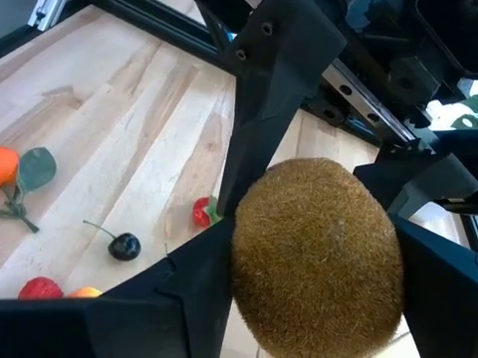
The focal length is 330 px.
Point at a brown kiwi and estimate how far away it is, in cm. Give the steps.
Pixel: (319, 268)
Endpoints: (232, 258), (400, 258)
Size in pixels = 400 - 232 = 168 px
Real size: about 4.5 cm
Depth = focal length * real size / size in pixels = 330 * 4.5 / 168 = 8.8 cm
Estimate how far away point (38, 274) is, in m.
0.256
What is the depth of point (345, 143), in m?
0.581
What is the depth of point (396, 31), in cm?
12.7
